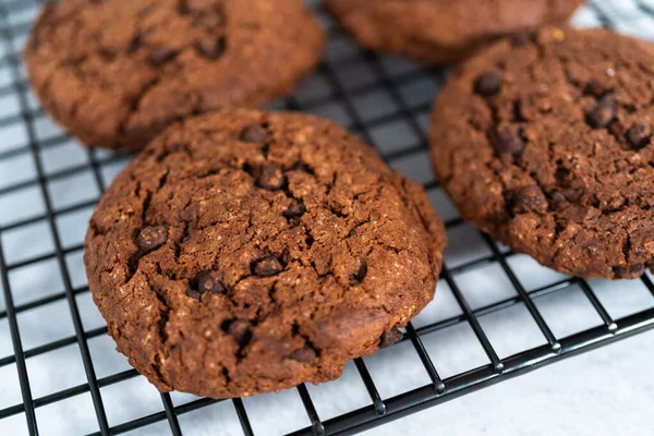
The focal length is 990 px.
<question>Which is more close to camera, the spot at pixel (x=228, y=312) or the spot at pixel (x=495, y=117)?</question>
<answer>The spot at pixel (x=228, y=312).</answer>
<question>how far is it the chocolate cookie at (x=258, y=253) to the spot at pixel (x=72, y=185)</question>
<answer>9 centimeters.</answer>
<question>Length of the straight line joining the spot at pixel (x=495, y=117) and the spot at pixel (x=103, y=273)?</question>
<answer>10 centimeters.</answer>
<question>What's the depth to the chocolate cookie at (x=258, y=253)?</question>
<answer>22 centimeters.</answer>
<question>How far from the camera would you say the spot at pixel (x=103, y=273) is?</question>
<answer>22 centimeters.</answer>
